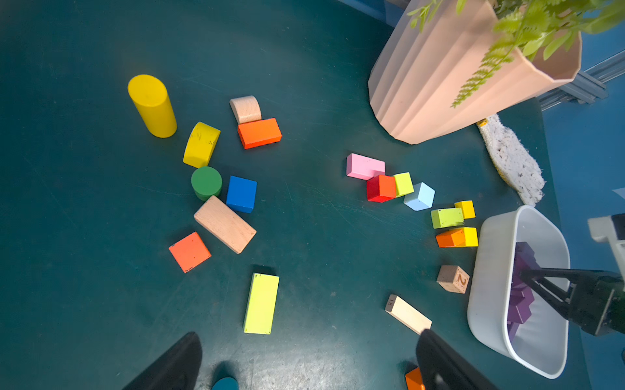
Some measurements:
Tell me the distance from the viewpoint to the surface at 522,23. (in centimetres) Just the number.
16.4
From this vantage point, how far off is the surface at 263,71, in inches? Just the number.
12.0
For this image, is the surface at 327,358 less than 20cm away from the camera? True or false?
False.
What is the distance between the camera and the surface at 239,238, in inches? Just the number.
9.2
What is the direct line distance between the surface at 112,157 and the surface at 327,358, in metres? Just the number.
0.327
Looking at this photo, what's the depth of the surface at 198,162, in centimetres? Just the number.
25.0
